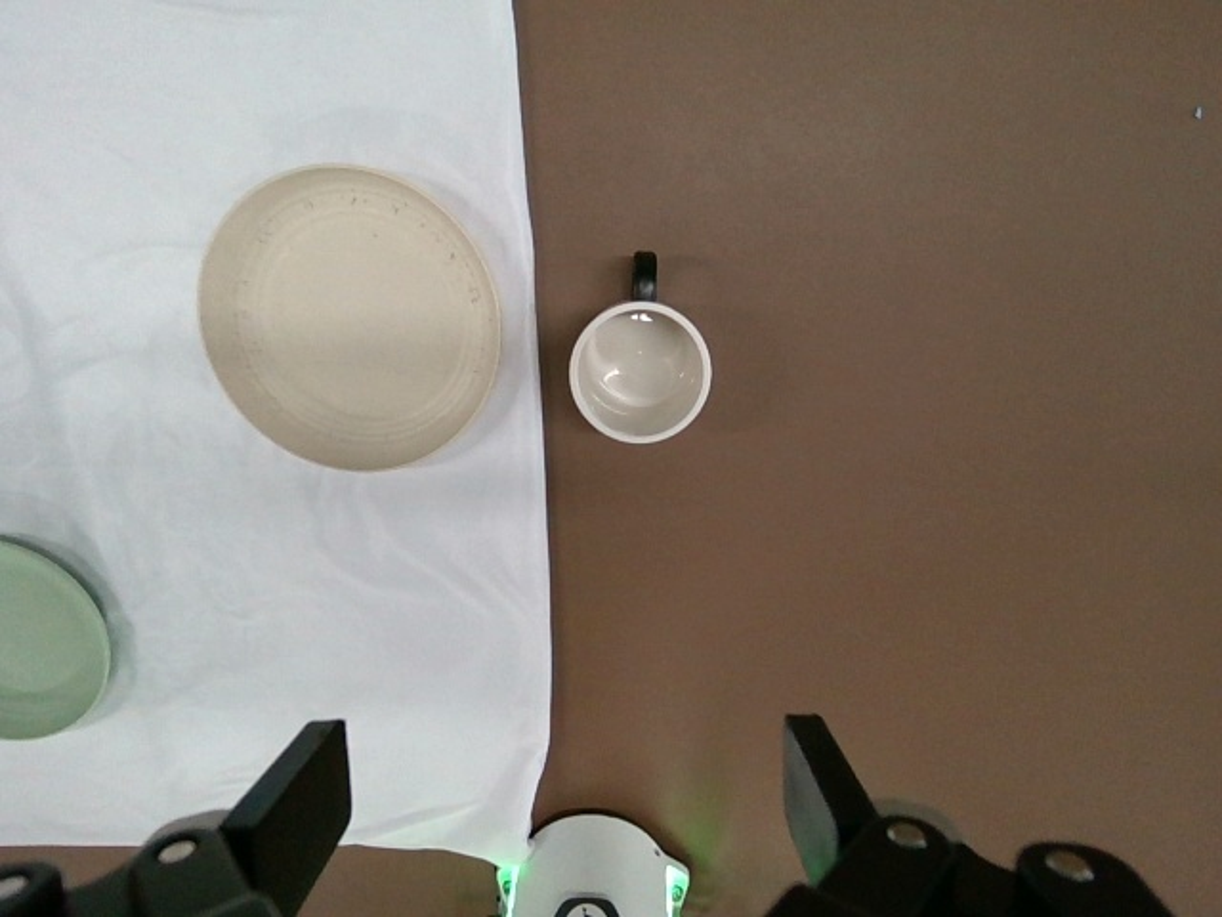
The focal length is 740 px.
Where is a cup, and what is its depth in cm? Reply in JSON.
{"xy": [642, 363], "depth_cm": 56.8}
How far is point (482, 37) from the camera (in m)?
0.508
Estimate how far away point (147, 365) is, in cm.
58.0
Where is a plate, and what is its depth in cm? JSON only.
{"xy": [350, 314], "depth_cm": 55.9}
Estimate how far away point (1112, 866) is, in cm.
9.4
